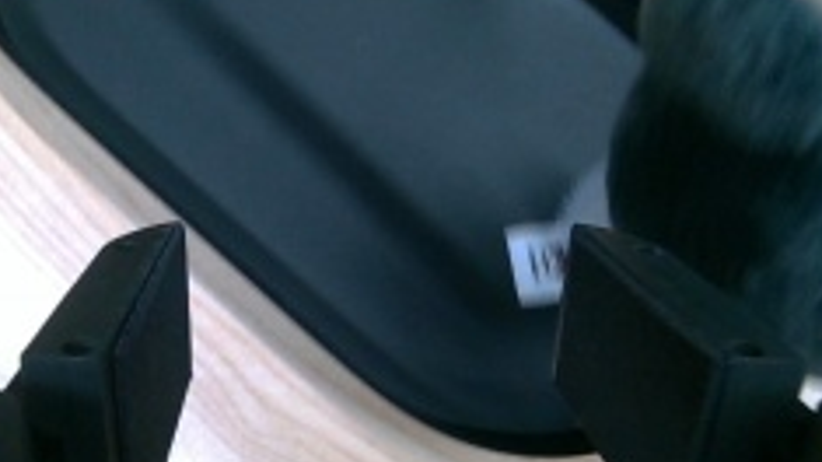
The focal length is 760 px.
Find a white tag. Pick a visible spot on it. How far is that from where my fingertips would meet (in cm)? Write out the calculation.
Where the fingertips would meet: at (373, 299), depth ~ 11.2 cm
White tag: at (533, 239), depth ~ 24.7 cm
Ahead = object depth - fingertip depth = 24.7 - 11.2 = 13.5 cm
Right of the fingertips ~ 6.3 cm
Down from the fingertips ~ -1.1 cm
Straight-line distance = sqrt(ahead**2 + right**2 + down**2) = sqrt(13.5**2 + 6.3**2 + (-1.1)**2) = 14.9 cm
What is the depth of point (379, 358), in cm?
24.8
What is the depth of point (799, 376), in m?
0.07
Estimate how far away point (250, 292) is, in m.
0.25
